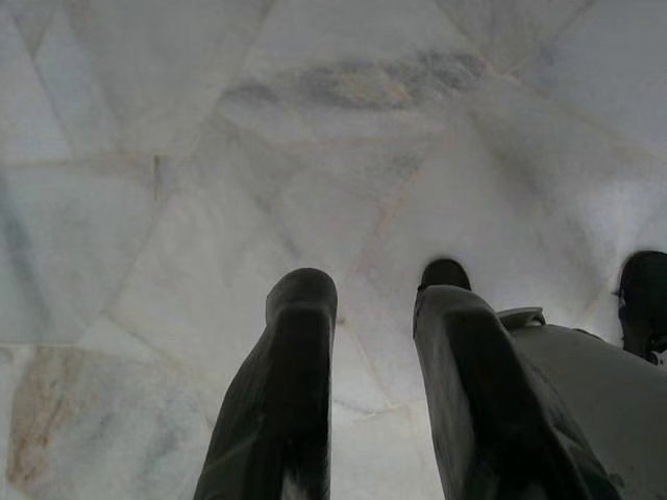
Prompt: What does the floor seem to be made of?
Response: Marble or similar stone

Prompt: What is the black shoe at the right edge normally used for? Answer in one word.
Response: Walking

Prompt: please estimate depth for the point at (223, 149)
Response: Approx. 68.6 centimeters.

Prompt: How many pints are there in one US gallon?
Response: Eight pints

Prompt: What's the distance to the pale marble floor seen at (208, 157) from the camera position?
Response: Approx. 69.1 centimeters.

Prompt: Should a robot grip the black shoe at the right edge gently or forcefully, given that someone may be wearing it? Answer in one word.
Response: Gently

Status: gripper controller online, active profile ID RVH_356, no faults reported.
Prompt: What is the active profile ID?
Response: RVH_356

